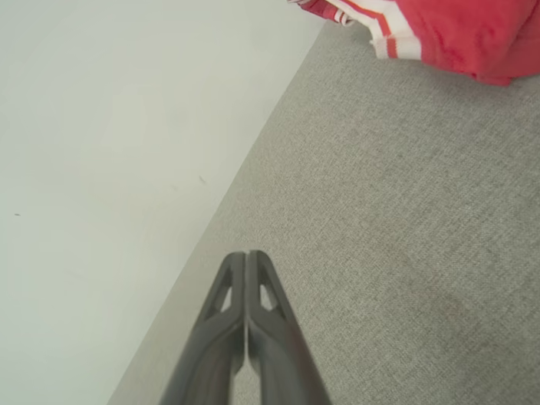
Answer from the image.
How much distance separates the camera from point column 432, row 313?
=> 17 cm
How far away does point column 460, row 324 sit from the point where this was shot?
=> 16 cm
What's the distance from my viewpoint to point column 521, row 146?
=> 17 cm
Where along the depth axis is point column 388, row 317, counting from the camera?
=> 19 cm
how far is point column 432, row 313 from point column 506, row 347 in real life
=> 4 cm
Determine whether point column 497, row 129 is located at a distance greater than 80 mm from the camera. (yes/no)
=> Yes
